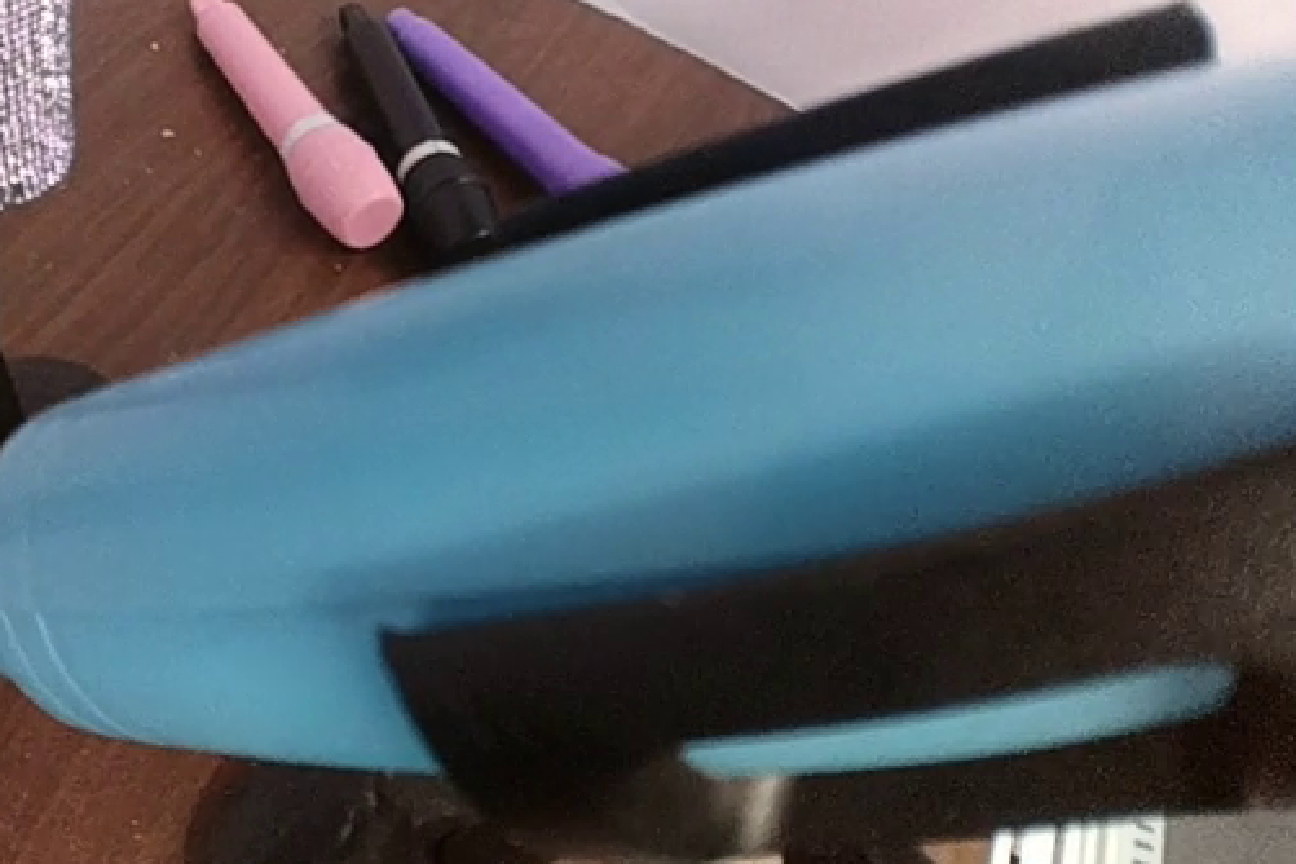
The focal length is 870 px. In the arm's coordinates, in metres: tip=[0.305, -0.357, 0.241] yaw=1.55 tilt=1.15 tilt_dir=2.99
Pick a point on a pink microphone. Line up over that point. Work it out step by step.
Pink microphone: at (340, 177)
Spot straight below the gripper: (598, 799)
Gap right in the image ≈ -0.076 m
Gap up in the image ≈ 0.304 m
Image right, in the arm's axes = (cos(yaw), sin(yaw)) = (cos(1.55), sin(1.55)) = (0.021, 1.000)
Image up, in the arm's axes = (-sin(yaw), cos(yaw)) = (-1.000, 0.021)
Move = gap right · image right + gap up · image up = -0.076 · (0.021, 1.000) + 0.304 · (-1.000, 0.021) = (-0.306, -0.070) m
Target = tip + move = (0.305, -0.357) + (-0.306, -0.070) = (-0.001, -0.427) m
Distance to move = √((-0.306)² + (-0.070)²) = 0.314 m
Lined up before the move (within 0.02 m)? 0.314 ≥ 0.02, so no
